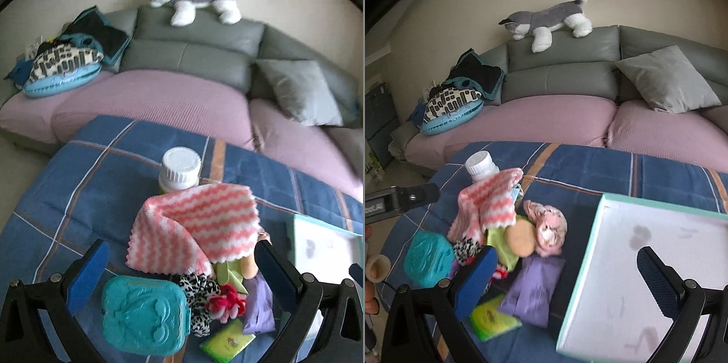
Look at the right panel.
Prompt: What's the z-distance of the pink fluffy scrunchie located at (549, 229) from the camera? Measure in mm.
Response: 230mm

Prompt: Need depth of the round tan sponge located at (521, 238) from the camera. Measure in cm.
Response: 21.6cm

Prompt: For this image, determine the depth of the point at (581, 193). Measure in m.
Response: 0.302m

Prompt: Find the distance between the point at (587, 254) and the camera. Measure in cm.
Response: 19.5cm

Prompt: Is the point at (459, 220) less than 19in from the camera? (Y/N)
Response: Y

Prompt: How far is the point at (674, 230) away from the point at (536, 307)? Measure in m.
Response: 0.228m

